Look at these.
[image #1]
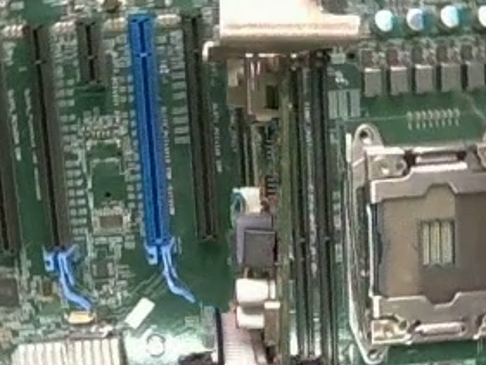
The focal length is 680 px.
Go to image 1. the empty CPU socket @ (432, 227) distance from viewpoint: 286 millimetres.
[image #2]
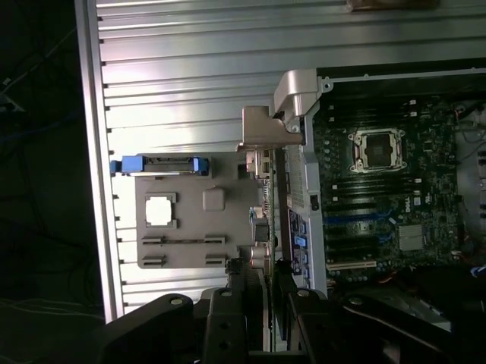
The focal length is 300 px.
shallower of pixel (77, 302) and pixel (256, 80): Pixel (256, 80).
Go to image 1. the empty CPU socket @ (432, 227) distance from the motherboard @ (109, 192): 134 millimetres.
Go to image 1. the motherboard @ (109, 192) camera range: 276 millimetres.
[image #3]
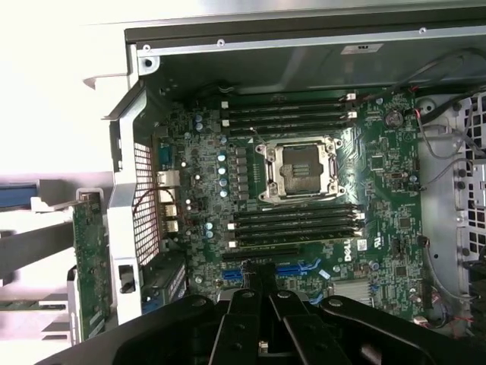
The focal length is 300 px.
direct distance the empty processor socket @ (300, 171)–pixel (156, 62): 205 millimetres.
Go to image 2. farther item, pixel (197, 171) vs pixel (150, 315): Pixel (197, 171).
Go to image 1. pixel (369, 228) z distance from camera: 282 millimetres.
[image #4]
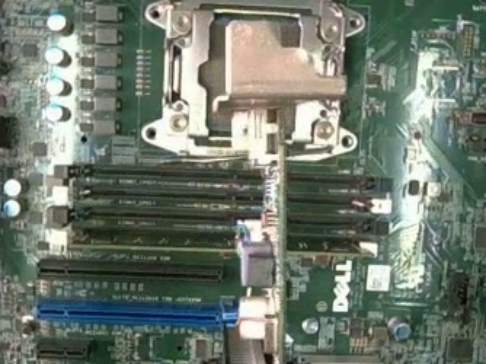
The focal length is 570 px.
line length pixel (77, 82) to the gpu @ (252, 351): 172 millimetres.
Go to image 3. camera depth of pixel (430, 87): 351 millimetres.
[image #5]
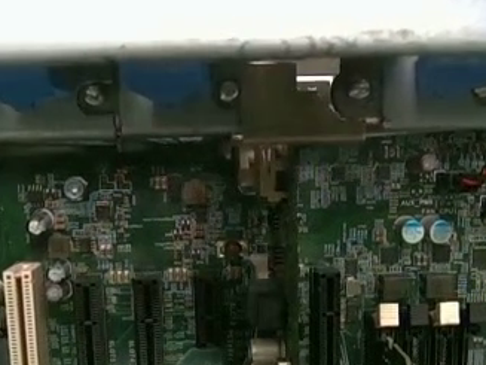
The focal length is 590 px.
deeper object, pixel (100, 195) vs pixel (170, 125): Pixel (100, 195).
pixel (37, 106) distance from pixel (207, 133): 26 millimetres.
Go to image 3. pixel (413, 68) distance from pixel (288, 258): 239 millimetres.
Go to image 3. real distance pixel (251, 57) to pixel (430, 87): 248 millimetres.
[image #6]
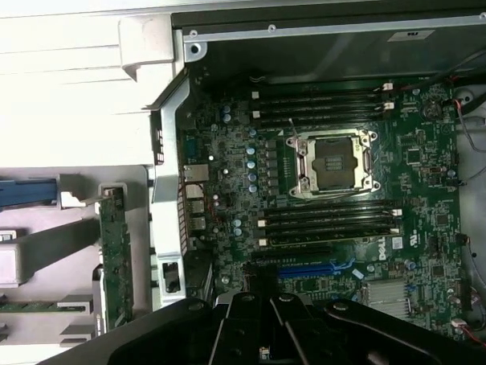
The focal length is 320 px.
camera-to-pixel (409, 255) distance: 358 millimetres.
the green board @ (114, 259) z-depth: 307 millimetres.
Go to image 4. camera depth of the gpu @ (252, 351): 148 millimetres.
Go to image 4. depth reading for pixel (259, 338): 151 millimetres.
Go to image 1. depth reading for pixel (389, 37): 276 millimetres.
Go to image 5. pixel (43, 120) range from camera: 90 millimetres.
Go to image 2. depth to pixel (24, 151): 1357 millimetres.
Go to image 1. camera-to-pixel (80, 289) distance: 280 millimetres.
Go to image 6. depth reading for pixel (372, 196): 354 millimetres.
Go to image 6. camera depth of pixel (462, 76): 341 millimetres.
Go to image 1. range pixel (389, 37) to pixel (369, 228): 78 millimetres.
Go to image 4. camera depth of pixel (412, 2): 278 millimetres.
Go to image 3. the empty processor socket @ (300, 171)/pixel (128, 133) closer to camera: Pixel (128, 133).
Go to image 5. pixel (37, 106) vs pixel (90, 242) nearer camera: Pixel (37, 106).
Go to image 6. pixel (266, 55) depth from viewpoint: 248 millimetres.
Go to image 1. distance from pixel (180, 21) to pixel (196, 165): 57 millimetres.
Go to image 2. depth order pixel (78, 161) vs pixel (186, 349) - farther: Pixel (78, 161).
